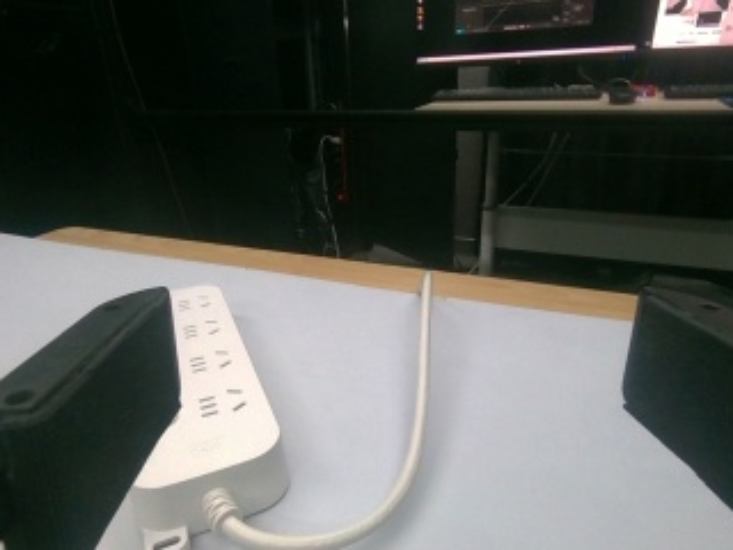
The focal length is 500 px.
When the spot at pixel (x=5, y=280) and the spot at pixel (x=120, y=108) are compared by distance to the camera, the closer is the spot at pixel (x=5, y=280).
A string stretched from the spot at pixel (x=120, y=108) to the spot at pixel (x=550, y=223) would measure 140.7 cm.
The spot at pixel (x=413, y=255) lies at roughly 217.8 cm from the camera.
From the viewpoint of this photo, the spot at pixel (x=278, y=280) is 46.9 cm away.
